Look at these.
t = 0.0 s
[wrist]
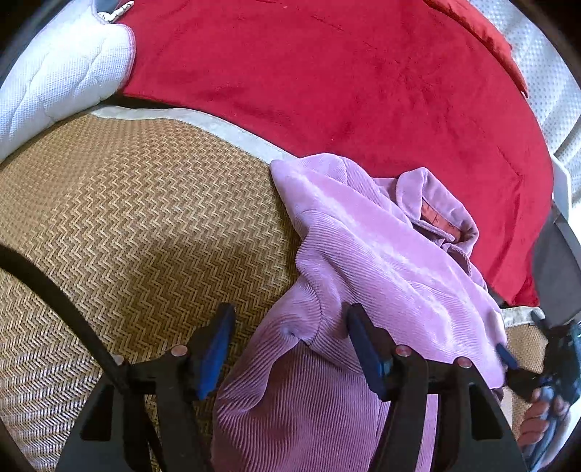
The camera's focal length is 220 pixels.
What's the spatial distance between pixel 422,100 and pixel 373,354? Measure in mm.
432 millimetres
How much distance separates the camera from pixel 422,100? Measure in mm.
291 millimetres
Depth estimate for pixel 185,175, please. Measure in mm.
202 millimetres
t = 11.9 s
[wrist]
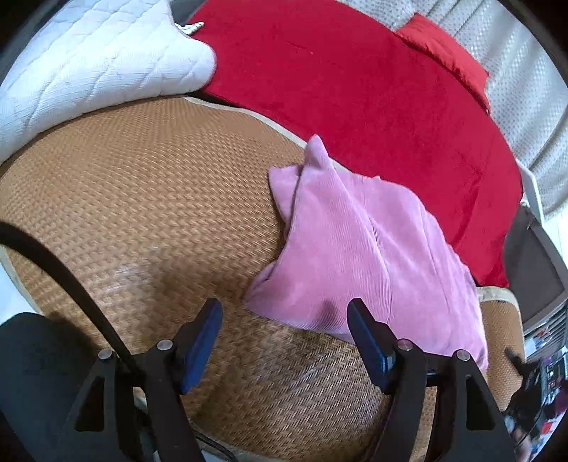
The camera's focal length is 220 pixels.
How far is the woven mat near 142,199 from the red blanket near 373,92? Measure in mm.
578 millimetres
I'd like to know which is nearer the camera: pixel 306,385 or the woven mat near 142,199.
pixel 306,385
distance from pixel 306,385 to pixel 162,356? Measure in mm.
132 millimetres
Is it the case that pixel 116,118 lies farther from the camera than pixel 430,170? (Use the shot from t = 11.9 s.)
no
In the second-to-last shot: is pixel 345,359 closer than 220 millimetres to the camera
yes
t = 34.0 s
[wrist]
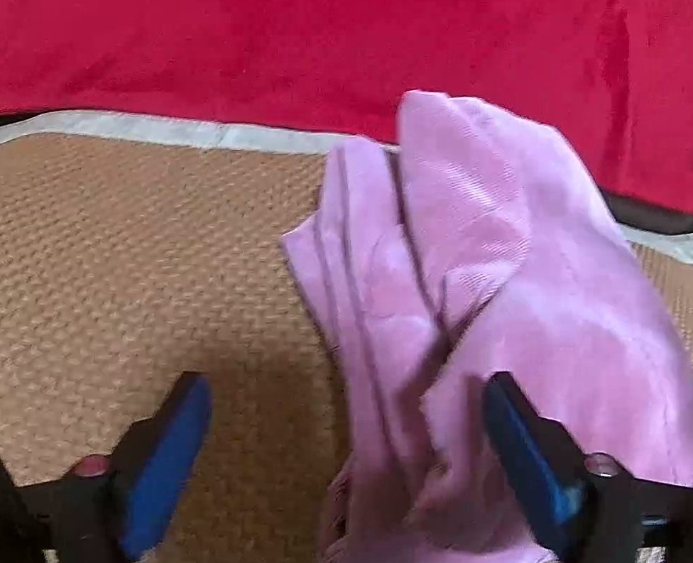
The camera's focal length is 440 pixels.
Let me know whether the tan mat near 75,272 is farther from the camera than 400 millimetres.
no
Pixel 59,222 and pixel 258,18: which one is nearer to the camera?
pixel 59,222
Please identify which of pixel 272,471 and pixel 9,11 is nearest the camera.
pixel 272,471
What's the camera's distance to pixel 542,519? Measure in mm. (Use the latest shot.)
74 millimetres
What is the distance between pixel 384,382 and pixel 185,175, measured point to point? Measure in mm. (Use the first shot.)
231 millimetres
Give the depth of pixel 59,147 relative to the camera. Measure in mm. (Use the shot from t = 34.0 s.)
333 millimetres
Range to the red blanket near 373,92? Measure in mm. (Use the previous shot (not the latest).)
445 millimetres
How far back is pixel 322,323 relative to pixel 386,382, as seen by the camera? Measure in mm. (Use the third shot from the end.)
53 millimetres
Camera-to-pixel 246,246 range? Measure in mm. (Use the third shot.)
302 millimetres
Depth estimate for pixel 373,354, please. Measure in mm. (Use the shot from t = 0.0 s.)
78 millimetres
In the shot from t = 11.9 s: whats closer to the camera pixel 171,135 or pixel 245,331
pixel 245,331
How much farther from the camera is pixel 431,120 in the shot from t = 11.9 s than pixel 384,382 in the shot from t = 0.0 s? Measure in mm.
366 millimetres
